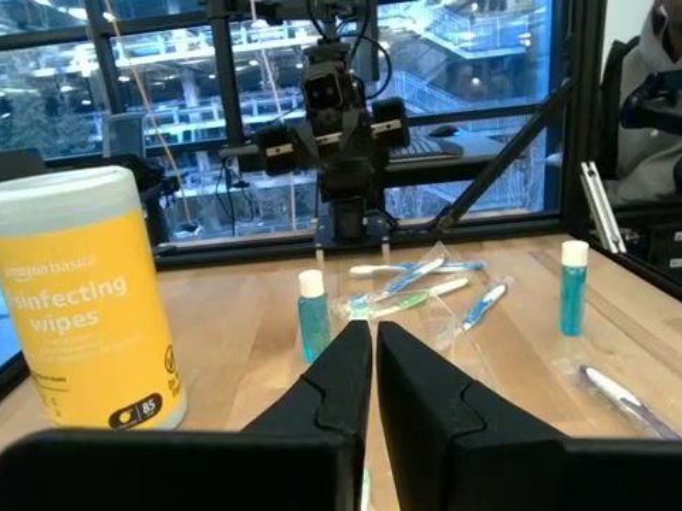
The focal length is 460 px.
(1) If the bottle at pixel (x=573, y=293) and the yellow cylindrical canister were slid sideways until both sat on one line of sight from the camera, which would be hidden behind the other, the bottle at pixel (x=573, y=293) or the yellow cylindrical canister?
Solution: The bottle
(2) Are both of these false from the camera's view: 'the yellow cylindrical canister is left of the gripper' and 'the gripper is right of the yellow cylindrical canister'?
Solution: No
(3) In an upside-down mirrored copy of this picture, flipped only top to bottom, which half holds the bottle at pixel (x=573, y=293): right or left?
Solution: Right
(4) From this camera angle, which side of the white cap at pixel (x=309, y=293) should you avoid searching to find the bottle at pixel (x=573, y=293): left or right?
Solution: Left
(5) To move the view from the yellow cylindrical canister over to the white cap at pixel (x=309, y=293), should the frame pan left or right?
Solution: Right
